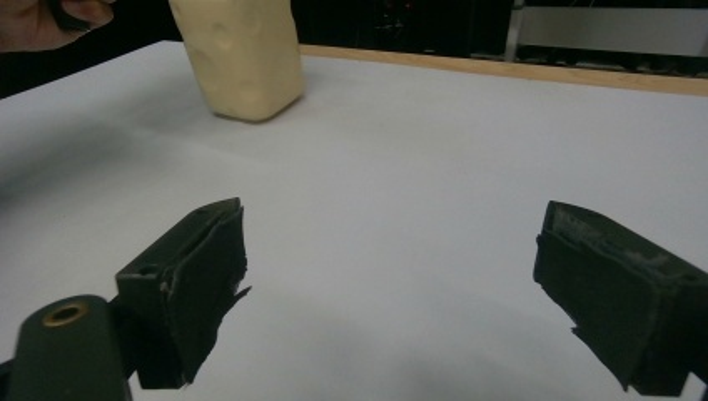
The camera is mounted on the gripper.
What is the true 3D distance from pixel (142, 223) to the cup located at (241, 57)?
~6.1 inches

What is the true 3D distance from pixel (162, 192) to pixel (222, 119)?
~4.6 inches

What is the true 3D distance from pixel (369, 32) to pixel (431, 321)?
~64.5 inches

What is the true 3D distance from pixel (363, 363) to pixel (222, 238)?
~4.2 inches

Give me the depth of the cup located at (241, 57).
~12.0 inches

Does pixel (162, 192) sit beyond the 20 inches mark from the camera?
no

